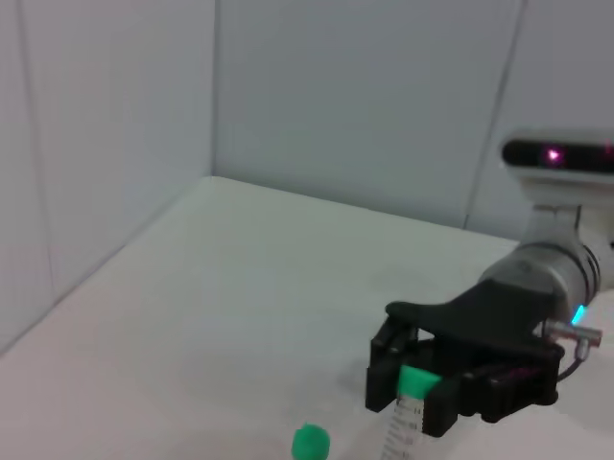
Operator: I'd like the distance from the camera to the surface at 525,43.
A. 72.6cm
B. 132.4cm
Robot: A
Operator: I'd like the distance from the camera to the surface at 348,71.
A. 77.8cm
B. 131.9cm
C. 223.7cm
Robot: A
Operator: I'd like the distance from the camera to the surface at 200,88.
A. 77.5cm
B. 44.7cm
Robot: A
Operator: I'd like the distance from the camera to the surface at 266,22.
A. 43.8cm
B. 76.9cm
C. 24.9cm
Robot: B
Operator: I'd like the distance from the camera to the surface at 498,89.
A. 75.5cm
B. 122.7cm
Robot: A
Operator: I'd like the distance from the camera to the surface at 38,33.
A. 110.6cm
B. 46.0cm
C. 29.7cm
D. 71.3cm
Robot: B
